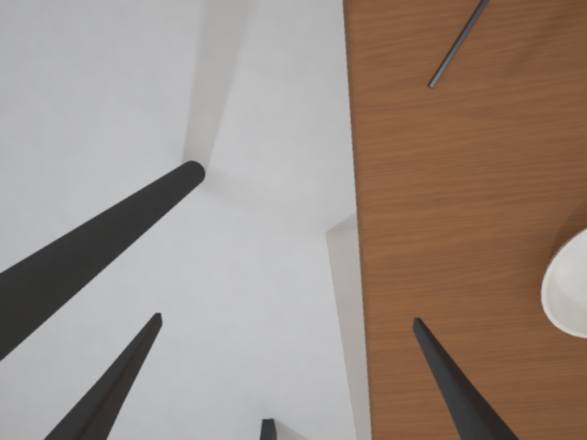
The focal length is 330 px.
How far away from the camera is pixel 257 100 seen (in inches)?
43.46

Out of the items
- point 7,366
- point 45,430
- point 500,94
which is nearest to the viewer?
point 500,94

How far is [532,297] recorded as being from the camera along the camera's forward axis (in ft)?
0.832

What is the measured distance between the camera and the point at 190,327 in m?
1.451

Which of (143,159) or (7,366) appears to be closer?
(143,159)

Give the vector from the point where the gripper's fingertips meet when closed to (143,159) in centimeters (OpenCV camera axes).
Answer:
(-53.4, -26.0, 104.6)

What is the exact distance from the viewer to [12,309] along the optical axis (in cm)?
41.2

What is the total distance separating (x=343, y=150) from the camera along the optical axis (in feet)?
3.791

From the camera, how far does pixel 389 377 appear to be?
286 mm

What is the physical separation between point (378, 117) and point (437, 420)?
276 millimetres

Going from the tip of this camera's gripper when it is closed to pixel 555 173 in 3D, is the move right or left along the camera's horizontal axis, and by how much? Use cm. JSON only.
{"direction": "right", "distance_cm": 17.5}

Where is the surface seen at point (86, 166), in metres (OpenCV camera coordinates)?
(-0.749, -0.194, 1.203)

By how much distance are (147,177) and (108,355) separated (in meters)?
0.891

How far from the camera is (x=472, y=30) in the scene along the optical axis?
19.1 centimetres

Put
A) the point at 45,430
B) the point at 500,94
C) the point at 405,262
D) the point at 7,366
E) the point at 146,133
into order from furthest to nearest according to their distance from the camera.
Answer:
the point at 45,430 > the point at 7,366 > the point at 146,133 > the point at 405,262 > the point at 500,94

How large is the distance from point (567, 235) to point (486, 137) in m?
0.097

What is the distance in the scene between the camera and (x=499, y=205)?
228mm

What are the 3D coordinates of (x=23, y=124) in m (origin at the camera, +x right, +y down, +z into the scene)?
(-0.939, -0.333, 1.155)

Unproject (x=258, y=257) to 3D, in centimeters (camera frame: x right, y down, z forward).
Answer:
(-14.0, 14.7, 131.6)

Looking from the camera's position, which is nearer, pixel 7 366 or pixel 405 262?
pixel 405 262

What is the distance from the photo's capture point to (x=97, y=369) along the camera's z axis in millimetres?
1555

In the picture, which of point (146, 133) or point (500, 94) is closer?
point (500, 94)

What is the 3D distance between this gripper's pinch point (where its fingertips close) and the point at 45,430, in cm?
228.3

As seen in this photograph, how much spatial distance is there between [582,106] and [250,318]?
4.474 feet

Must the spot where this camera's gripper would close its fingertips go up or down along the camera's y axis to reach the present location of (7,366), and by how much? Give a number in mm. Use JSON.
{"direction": "down", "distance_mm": 646}

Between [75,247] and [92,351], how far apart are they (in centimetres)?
125.3

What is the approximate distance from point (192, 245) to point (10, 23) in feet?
2.977
